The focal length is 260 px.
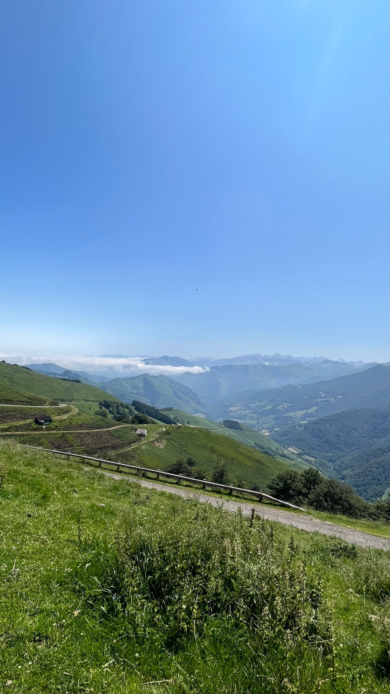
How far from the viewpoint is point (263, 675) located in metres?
3.51

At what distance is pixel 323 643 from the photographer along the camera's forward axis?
4086 mm

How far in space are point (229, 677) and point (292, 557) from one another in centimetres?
394

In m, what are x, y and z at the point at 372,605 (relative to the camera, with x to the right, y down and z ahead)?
(4.32, 6.32, 6.34)

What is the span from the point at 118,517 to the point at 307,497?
34.6m

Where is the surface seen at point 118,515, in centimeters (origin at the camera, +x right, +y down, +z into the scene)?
(-255, 564, 870)

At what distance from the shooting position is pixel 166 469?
3027 inches

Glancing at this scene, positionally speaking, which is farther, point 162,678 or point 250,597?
point 250,597

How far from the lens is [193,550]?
5.39 m

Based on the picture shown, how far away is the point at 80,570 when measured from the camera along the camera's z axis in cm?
566

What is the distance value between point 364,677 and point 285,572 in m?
1.51

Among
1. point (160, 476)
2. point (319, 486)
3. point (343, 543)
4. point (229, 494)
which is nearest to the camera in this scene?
point (343, 543)

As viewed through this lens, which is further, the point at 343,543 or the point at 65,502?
the point at 343,543

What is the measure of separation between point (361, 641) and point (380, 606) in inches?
90.4

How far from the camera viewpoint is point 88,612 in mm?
4680

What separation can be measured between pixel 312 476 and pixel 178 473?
30.9 m

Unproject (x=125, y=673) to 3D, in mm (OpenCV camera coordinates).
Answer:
(-977, 4608, 3672)

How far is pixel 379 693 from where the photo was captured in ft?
12.3

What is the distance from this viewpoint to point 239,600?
4629 millimetres

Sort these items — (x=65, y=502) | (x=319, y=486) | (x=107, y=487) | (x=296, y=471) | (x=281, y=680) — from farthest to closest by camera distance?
(x=296, y=471) → (x=319, y=486) → (x=107, y=487) → (x=65, y=502) → (x=281, y=680)

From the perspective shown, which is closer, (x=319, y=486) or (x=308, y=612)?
(x=308, y=612)

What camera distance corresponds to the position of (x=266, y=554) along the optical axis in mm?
5473

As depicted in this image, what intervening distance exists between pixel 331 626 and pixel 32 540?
680 centimetres
